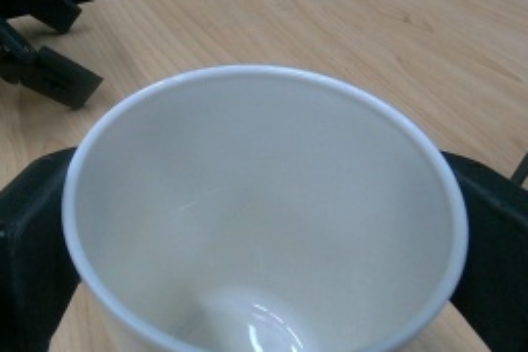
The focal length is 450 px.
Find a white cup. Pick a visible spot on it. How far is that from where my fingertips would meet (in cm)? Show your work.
Where the fingertips would meet: pixel (241, 181), depth ≈ 11.2 cm
White cup: pixel (265, 211), depth ≈ 13.2 cm
Forward = object depth - fingertip depth = 13.2 - 11.2 = 2.0 cm
Right of the fingertips ≈ 0.9 cm
Down from the fingertips ≈ 1.0 cm
Distance = sqrt(forward^2 + right^2 + down^2) = sqrt(2.0^2 + 0.9^2 + 1.0^2) = 2.4 cm
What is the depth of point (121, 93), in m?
0.283
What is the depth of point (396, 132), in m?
0.090
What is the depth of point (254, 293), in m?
0.154
